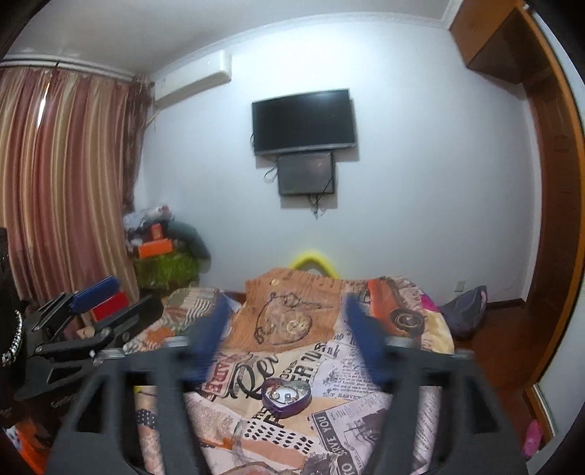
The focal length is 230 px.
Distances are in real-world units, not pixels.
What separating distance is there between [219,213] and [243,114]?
84.4cm

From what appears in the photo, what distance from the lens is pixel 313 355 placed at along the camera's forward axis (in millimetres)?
527

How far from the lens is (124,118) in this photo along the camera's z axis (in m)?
1.57

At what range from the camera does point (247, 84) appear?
1513mm

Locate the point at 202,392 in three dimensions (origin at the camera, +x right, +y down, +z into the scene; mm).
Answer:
(-187, 338, 400)

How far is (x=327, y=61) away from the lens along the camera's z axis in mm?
1297

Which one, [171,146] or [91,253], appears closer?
[91,253]

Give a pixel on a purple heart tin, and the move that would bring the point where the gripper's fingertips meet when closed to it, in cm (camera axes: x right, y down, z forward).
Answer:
(286, 396), offset (0.1, 27.1, 24.2)

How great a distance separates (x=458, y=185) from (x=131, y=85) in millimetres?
3121

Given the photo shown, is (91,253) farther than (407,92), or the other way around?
(91,253)

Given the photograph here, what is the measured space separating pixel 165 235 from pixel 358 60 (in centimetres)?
201.7

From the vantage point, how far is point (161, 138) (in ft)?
6.08

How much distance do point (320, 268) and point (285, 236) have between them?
352mm

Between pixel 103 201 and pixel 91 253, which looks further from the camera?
pixel 103 201

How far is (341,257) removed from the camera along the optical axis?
1619 mm

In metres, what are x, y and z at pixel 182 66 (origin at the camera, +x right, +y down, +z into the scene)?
(-0.984, -1.680, 1.511)

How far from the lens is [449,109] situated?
1.11m

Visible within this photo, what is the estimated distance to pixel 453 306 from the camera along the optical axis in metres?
1.24
